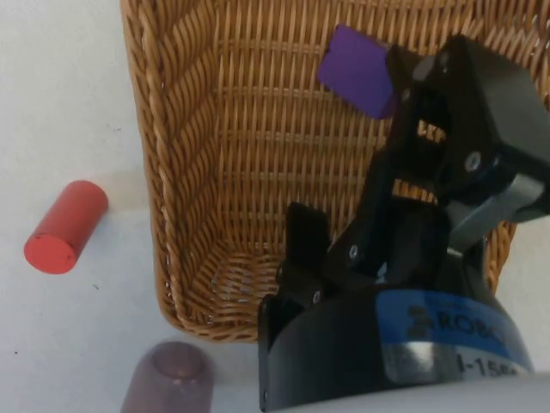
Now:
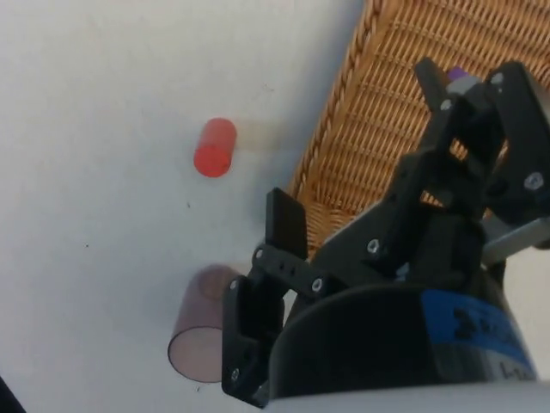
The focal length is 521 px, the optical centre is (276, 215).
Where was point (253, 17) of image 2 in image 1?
[46, 47]
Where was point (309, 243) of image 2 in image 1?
[224, 319]
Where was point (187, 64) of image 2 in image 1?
[3, 129]
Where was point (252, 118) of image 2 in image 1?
[113, 170]
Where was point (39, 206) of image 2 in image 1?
out of view
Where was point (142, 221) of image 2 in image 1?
[55, 315]
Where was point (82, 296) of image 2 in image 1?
[41, 400]
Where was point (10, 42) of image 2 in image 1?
out of view
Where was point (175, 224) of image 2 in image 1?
[93, 309]
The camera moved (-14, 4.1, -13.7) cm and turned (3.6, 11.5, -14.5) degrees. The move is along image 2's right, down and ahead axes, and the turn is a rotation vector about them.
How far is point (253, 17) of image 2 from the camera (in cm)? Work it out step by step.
Match in image 1: (46, 47)
Lens distortion: small
Corrected for the turn = (46, 47) rotated by (-3.6, -11.5, 14.5) degrees = (-32, -4)
Parallax in x = -32 - 253 = -285 px
Pixels from centre = -32 - 276 = -308 px
Depth = (focal length · move right - pixels from centre · move ahead) / parallax = (521 · (-14) - (-308) · (-13.7)) / (-285) = (-7294 - 4219.6) / (-285) = -11513.6 / (-285) = 40.4 cm
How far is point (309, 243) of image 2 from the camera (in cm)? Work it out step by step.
Match in image 1: (224, 319)
Lens distortion: small
Corrected for the turn = (224, 319) rotated by (-3.6, -11.5, 14.5) degrees = (83, 328)
Parallax in x = 83 - 309 = -226 px
Pixels from centre = 83 - 276 = -193 px
Depth = (focal length · move right - pixels from centre · move ahead) / parallax = (521 · (-14) - (-193) · (-13.7)) / (-226) = (-7294 - 2644.1) / (-226) = -9938.1 / (-226) = 44.0 cm
